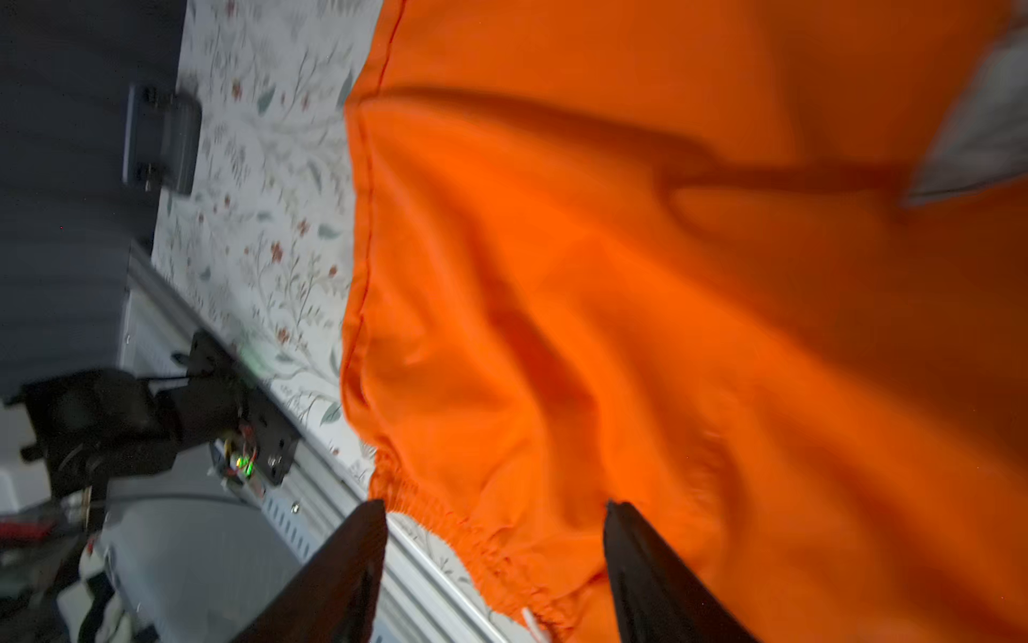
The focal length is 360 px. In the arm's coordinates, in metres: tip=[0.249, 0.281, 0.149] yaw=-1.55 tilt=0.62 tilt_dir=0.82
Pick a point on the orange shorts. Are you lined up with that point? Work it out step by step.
Orange shorts: pixel (666, 307)
Going straight down, the gripper lands at: (598, 404)
Error right in the image ≈ 0.034 m
Error up in the image ≈ 0.051 m
Image right, in the arm's axes = (cos(yaw), sin(yaw)) = (cos(-1.55), sin(-1.55)) = (0.021, -1.000)
Image up, in the arm's axes = (-sin(yaw), cos(yaw)) = (1.000, 0.021)
Move = error right * image right + error up * image up = 0.034 * (0.021, -1.000) + 0.051 * (1.000, 0.021) = (0.052, -0.033) m
Target = tip + move = (0.249, 0.281) + (0.052, -0.033) = (0.301, 0.248) m
Distance to move = sqrt(0.052^2 + (-0.033)^2) = 0.062 m
Lined up (within 0.02 m)? 0.062 >= 0.02, so no
